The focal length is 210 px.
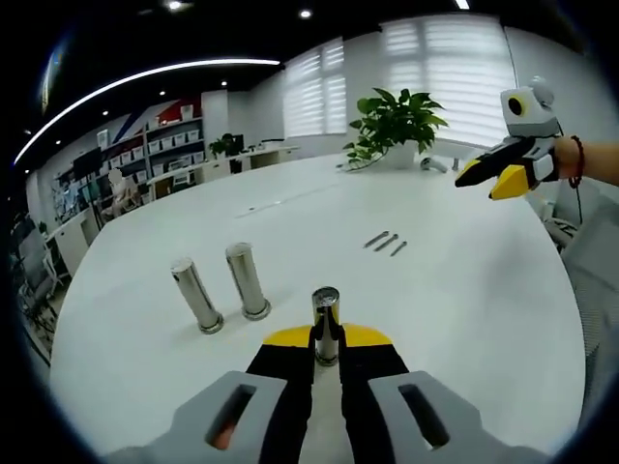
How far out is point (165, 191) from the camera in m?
3.376

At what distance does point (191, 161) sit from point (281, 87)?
2676 mm

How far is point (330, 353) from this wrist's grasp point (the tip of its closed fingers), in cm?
1.7

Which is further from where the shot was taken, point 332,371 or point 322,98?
point 322,98

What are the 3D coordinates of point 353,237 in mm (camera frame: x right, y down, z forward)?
(41, 2, 279)

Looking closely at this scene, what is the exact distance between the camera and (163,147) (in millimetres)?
3217

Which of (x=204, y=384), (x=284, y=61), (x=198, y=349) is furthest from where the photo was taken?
(x=284, y=61)

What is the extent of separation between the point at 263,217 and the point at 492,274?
0.369 metres

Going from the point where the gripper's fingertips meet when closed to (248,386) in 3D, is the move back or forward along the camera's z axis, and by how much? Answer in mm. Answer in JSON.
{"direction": "back", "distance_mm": 65}

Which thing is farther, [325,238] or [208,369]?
[325,238]

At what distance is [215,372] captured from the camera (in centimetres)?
10.7

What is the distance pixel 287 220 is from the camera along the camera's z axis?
342 millimetres

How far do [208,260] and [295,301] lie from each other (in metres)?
0.145

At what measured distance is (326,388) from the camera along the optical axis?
4.07 inches

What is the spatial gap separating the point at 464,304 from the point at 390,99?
0.834 meters

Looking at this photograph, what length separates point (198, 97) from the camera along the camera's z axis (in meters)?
3.465

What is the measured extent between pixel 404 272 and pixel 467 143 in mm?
2358

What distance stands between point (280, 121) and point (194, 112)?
2.227 m

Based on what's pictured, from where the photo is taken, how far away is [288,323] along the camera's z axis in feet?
0.505

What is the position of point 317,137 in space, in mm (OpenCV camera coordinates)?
(-106, -1724, 3313)

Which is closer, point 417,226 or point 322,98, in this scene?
point 417,226

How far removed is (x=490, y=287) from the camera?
0.527ft

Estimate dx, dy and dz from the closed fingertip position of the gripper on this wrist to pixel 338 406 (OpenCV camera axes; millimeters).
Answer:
(6, 44, -25)

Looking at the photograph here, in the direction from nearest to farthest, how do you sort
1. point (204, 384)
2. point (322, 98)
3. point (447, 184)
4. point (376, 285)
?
point (204, 384) → point (376, 285) → point (447, 184) → point (322, 98)

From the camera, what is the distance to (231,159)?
2590 mm

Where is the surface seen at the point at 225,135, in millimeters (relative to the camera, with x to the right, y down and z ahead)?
(-1828, -1867, 3179)

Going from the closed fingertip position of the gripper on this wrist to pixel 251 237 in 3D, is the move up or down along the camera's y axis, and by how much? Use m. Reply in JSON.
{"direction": "up", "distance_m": 0.056}
